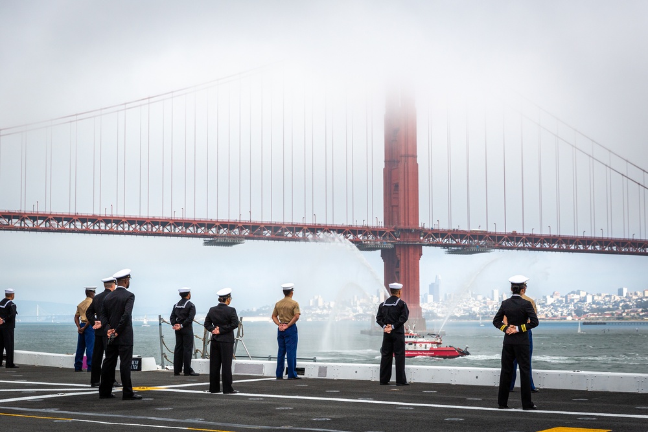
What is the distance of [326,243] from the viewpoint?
72375 mm

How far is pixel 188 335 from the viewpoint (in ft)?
48.6

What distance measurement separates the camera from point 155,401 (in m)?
10.6

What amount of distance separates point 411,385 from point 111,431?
20.0 ft

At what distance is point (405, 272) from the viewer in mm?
76125

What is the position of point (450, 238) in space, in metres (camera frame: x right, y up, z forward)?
(11.62, -2.08, 77.44)

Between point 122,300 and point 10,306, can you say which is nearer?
point 122,300

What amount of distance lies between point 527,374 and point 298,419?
2885 millimetres

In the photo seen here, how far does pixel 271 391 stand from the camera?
39.2ft

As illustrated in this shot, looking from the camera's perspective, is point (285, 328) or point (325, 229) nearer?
point (285, 328)

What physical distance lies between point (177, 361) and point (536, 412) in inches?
292

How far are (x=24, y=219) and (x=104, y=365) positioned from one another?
5803 centimetres

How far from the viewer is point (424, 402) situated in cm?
1041

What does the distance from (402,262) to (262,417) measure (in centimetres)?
6749

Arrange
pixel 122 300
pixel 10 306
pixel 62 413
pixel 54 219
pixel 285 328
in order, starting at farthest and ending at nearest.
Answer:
pixel 54 219 > pixel 10 306 > pixel 285 328 > pixel 122 300 > pixel 62 413

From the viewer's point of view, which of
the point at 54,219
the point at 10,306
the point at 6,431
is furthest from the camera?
the point at 54,219

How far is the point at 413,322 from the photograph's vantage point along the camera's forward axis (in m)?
75.8

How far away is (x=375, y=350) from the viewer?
73.1m

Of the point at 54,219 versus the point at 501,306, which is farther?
the point at 54,219

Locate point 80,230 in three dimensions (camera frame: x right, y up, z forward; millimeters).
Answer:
(-18960, -1158, 65625)

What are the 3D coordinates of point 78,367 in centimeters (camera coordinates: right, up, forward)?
(-475, -293, 1630)

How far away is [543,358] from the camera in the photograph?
201 ft

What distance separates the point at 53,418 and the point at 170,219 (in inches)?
2367
